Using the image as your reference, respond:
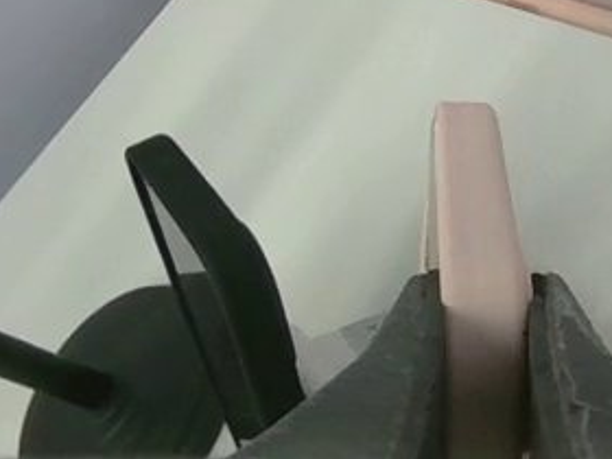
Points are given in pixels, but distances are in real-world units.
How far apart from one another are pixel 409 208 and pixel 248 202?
99 millimetres

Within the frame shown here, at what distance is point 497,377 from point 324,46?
0.396m

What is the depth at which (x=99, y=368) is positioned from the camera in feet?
1.445

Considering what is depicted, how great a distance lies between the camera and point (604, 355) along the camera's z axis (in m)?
0.103

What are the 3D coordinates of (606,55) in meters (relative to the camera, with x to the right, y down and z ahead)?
(0.124, -0.072, 0.375)

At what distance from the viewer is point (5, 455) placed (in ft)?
1.586

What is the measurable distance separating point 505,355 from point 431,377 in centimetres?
2.3

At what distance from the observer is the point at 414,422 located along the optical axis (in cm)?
8.7

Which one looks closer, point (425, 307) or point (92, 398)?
point (425, 307)

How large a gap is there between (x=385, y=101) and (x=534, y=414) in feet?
1.148

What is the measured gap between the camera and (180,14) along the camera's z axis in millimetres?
606

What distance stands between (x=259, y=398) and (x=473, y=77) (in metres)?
0.230

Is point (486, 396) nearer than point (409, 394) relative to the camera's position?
No

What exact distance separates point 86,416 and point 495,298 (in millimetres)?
337

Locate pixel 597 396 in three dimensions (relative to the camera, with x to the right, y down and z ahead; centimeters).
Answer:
(2.9, 1.7, 9.0)

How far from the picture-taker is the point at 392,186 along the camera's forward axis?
415mm

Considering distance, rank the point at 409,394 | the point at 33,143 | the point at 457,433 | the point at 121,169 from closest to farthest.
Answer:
1. the point at 409,394
2. the point at 457,433
3. the point at 121,169
4. the point at 33,143

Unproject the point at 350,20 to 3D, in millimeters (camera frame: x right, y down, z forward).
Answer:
(24, -109, 495)

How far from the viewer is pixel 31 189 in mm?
603

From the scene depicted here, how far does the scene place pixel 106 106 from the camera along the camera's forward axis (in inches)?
23.74

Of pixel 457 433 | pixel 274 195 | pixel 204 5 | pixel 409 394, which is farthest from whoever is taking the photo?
pixel 204 5

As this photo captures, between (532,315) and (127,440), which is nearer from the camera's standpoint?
(532,315)

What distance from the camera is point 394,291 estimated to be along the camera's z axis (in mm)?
382
